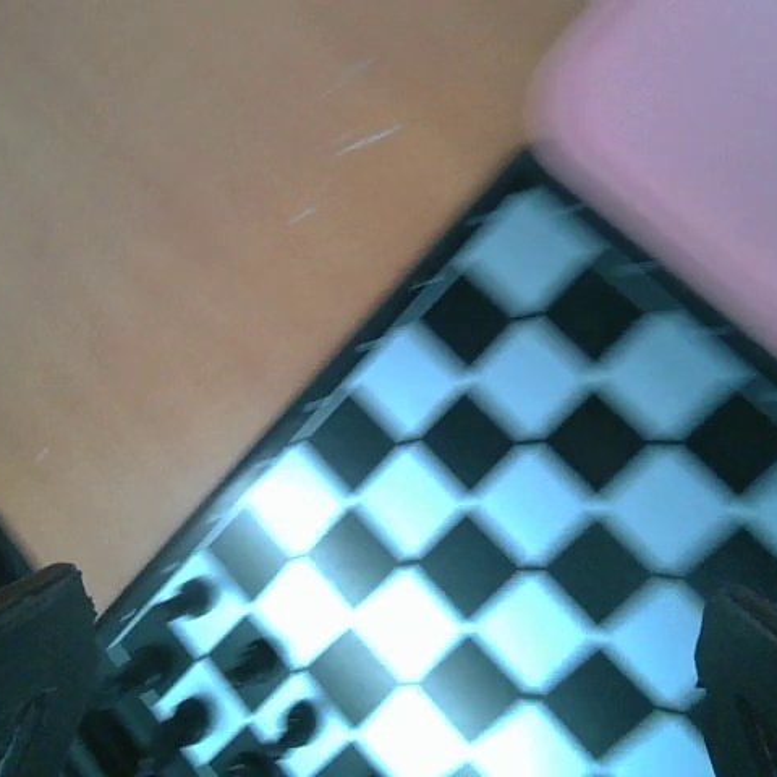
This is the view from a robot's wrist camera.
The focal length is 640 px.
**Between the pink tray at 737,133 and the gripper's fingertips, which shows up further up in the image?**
The pink tray at 737,133.

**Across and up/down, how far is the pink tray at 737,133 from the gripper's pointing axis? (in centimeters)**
12 centimeters right and 6 centimeters up.

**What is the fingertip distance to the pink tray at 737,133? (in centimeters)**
21 centimeters.

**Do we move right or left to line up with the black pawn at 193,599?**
Left.

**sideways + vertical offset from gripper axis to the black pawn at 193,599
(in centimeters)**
9 centimeters left and 12 centimeters down.

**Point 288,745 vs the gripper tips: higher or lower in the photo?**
Lower.

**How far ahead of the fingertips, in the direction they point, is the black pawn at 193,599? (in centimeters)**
13 centimeters.

